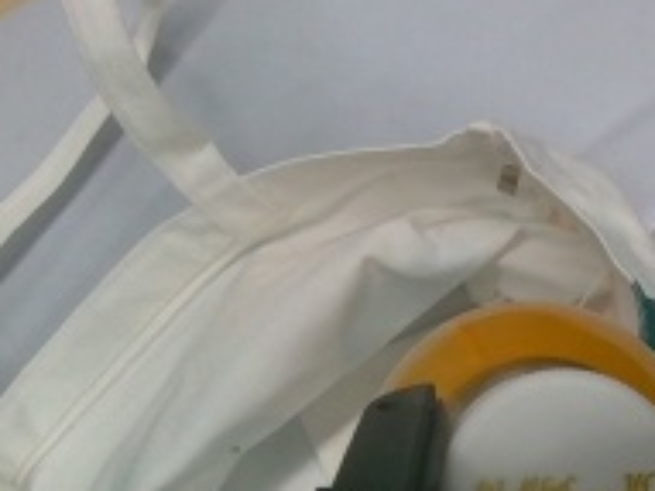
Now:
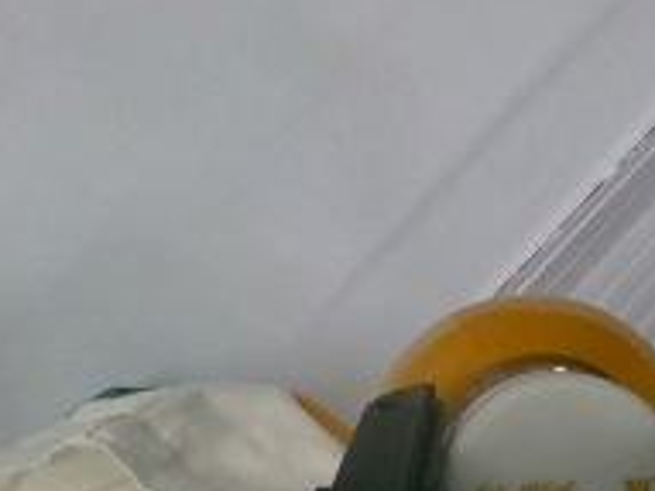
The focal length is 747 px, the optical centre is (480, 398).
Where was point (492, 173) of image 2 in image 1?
out of view
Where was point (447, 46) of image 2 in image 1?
out of view
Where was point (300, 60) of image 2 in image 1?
out of view
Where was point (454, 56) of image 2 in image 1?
out of view
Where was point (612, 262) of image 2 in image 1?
out of view
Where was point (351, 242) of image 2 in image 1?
[632, 95]
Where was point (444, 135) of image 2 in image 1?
out of view
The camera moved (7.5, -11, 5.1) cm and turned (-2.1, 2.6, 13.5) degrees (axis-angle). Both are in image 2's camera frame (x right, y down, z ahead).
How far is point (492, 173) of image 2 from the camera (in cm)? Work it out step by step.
Same point in image 1: out of view, so can't triangulate
Estimated depth ≈ 32.1 cm
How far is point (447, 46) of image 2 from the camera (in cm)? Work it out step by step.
Same point in image 1: out of view, so can't triangulate
Estimated depth ≈ 32.0 cm
